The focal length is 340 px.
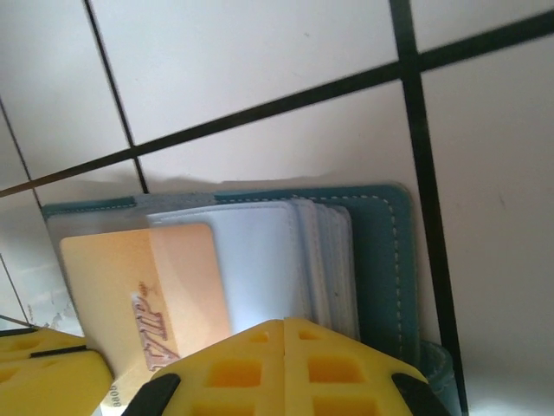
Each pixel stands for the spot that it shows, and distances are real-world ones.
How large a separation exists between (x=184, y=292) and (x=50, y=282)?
154 mm

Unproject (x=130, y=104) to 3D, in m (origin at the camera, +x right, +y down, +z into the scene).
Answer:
(-0.052, -0.038, 0.120)

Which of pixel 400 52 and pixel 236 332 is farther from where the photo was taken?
pixel 236 332

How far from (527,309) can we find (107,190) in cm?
14.7

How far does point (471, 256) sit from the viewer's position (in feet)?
0.239

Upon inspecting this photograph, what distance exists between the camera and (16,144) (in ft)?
0.596

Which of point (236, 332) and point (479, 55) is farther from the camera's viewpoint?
point (236, 332)

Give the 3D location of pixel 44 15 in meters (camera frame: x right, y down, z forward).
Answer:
(-0.091, -0.077, 0.132)

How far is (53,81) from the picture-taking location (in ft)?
0.469

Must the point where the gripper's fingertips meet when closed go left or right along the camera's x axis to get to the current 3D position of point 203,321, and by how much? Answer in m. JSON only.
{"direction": "left", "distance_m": 0.026}

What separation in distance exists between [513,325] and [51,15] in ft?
0.586

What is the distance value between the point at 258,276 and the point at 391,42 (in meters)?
0.066

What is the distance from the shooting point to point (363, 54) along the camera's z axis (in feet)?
0.239

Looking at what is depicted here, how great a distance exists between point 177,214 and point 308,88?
0.189 ft

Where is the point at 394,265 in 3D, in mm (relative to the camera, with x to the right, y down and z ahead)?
(28, 13, 81)

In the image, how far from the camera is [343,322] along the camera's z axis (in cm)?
8.7

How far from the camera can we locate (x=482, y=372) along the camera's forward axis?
0.259 ft

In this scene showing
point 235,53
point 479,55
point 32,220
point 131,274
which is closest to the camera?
point 479,55

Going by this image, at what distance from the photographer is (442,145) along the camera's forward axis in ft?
0.229

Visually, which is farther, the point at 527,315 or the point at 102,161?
the point at 102,161

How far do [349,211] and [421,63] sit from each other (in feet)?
0.116

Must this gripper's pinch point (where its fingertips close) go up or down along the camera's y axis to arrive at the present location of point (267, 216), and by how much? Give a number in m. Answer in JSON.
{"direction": "up", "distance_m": 0.033}

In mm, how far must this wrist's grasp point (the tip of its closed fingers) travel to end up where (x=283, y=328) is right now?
12

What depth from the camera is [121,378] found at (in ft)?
0.403

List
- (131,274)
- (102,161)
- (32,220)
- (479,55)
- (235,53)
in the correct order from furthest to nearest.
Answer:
(32,220) → (102,161) → (131,274) → (235,53) → (479,55)

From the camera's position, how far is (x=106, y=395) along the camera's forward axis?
0.127 m

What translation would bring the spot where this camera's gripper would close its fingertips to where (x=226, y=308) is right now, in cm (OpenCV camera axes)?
(-1.8, -0.4, 1.3)
